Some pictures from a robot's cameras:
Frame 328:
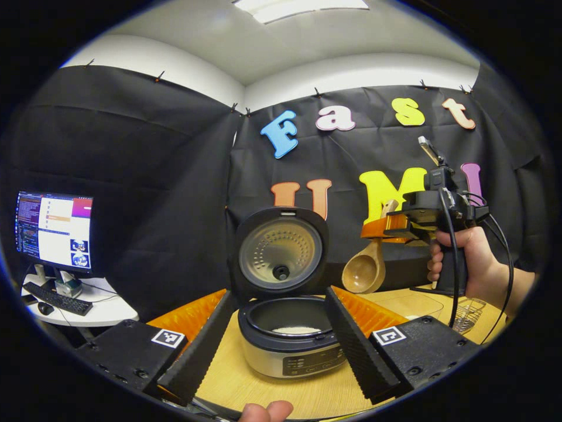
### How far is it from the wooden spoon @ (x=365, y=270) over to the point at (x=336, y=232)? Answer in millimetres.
about 486 mm

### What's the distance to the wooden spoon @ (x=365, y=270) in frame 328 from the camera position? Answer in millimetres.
about 305 mm

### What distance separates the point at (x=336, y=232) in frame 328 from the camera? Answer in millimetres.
about 783 mm

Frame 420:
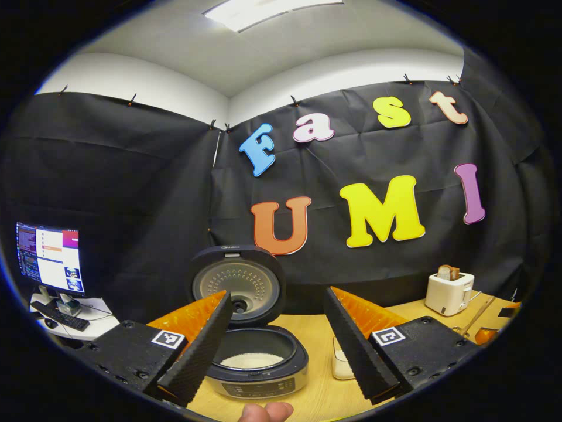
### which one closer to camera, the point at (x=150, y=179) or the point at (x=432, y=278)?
the point at (x=432, y=278)

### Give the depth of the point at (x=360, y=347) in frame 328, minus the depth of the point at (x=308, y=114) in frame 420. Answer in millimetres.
-815 mm

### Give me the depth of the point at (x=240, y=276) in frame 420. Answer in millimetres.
about 356 mm

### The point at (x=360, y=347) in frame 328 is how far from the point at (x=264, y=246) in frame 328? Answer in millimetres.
about 329 mm

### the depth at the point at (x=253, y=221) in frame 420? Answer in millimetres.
about 913 mm

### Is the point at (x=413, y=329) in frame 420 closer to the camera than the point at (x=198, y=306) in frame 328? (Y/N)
Y

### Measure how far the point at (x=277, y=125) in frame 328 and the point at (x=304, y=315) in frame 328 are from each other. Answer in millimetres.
about 1075 mm

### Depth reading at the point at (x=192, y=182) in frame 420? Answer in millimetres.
about 962 mm

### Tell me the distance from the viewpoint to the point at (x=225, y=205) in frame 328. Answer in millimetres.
about 1009 mm

